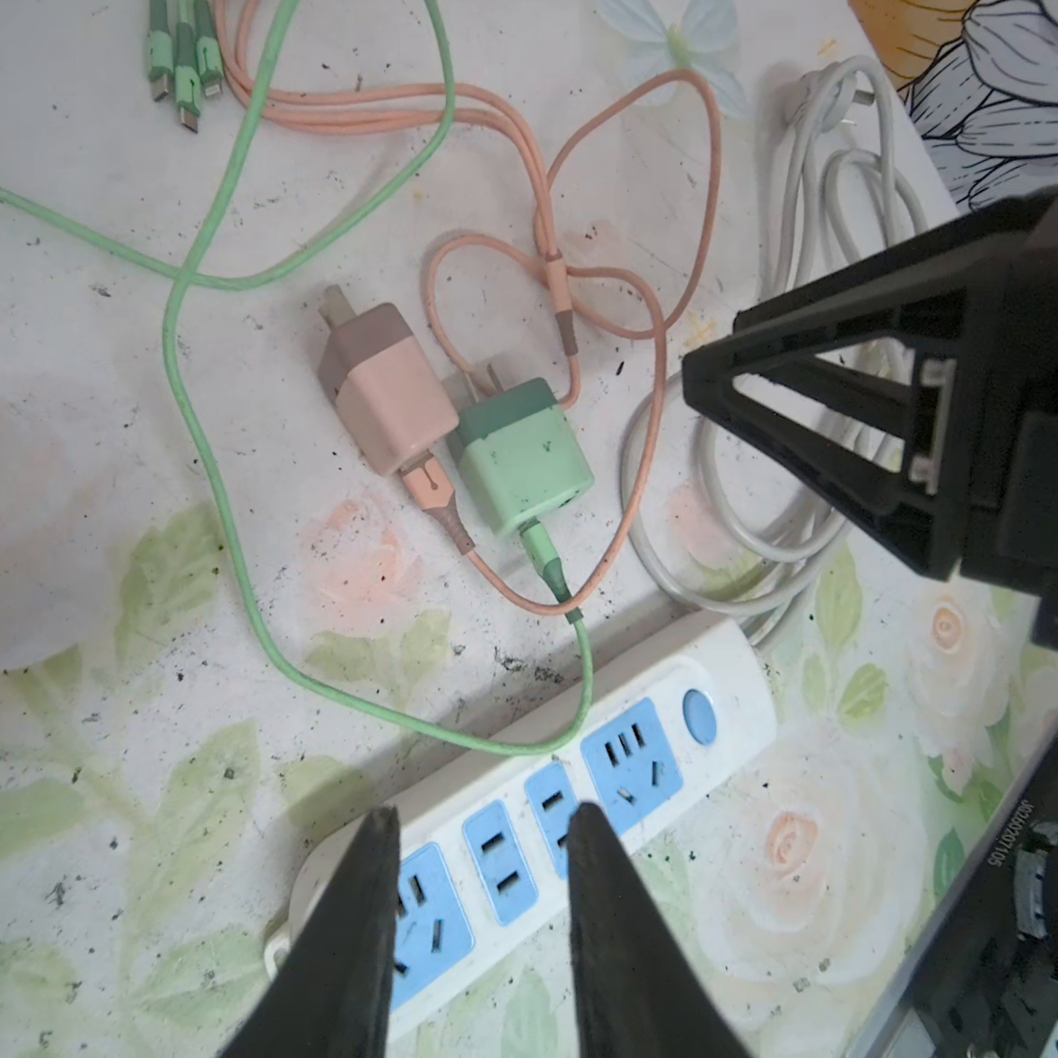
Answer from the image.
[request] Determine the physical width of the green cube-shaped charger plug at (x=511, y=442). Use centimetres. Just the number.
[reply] 4.5
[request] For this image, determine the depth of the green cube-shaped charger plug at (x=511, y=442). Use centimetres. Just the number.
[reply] 22.5
